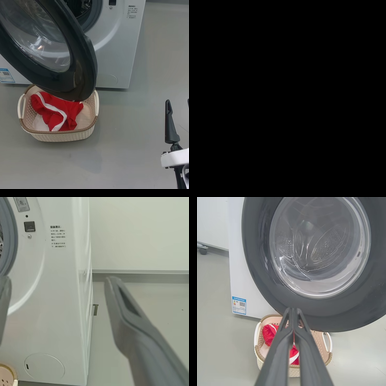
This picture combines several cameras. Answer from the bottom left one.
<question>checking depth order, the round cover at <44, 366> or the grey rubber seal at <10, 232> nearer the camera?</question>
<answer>The grey rubber seal is in front.</answer>
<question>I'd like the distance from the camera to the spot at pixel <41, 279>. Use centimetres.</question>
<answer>It's 47 centimetres away.</answer>
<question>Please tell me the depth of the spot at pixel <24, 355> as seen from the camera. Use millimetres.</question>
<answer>I'd estimate 571 millimetres.</answer>
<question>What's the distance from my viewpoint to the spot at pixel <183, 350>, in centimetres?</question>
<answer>I'd estimate 76 centimetres.</answer>
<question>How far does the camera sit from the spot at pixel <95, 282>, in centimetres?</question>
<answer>It's about 110 centimetres away.</answer>
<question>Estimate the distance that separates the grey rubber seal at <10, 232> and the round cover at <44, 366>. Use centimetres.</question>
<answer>My estimate is 33 centimetres.</answer>
